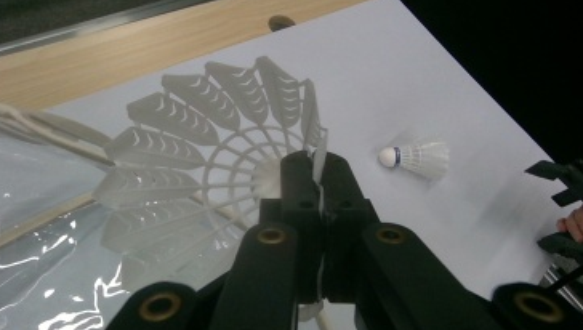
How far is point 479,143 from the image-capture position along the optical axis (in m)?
0.551

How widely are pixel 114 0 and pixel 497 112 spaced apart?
133.8cm

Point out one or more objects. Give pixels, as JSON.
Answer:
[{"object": "white shuttlecock", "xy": [210, 151]}]

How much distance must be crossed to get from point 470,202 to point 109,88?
1.608 feet

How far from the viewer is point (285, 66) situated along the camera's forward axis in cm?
48.8

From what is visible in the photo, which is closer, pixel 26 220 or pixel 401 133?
pixel 26 220

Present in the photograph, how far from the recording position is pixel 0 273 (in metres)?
0.289

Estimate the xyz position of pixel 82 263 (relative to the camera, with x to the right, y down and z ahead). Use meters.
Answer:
(-0.193, 0.091, 0.313)

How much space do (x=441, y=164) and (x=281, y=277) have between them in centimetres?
43.0

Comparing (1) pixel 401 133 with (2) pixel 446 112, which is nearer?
(1) pixel 401 133

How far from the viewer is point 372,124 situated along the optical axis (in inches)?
19.60

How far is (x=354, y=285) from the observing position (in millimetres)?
82

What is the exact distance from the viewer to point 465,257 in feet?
1.491

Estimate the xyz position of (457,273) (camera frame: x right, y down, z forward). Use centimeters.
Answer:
(20.6, 13.5, 44.1)

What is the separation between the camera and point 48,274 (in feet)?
0.989

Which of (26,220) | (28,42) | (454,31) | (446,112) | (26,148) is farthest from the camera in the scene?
(28,42)

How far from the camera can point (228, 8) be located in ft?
1.743

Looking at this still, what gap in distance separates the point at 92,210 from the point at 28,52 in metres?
0.221
